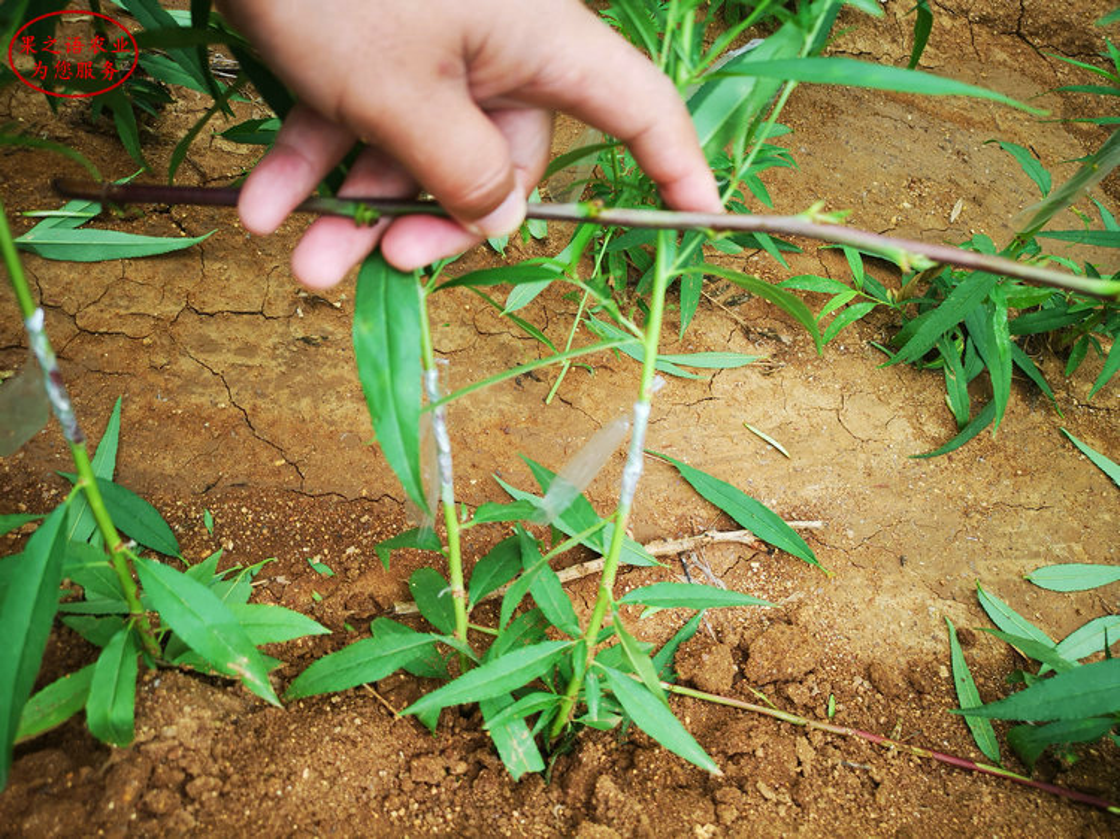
**Question:** How much length does the clear plastic grafting tape at (x=53, y=378) have? Roughly is fine. Tell me briefly.
**Answer:** 2 in, roughly.

**Question:** How far into the scene is the green leaf at (x=863, y=78), counting from the camera? Roughly is fine. Tell me briefly.
**Answer:** Estimated at 14 in.

**Question:** Range to the clear plastic grafting tape at (x=53, y=378)? Roughly is fine. Tell me briefly.
**Answer:** Approximately 15 in.

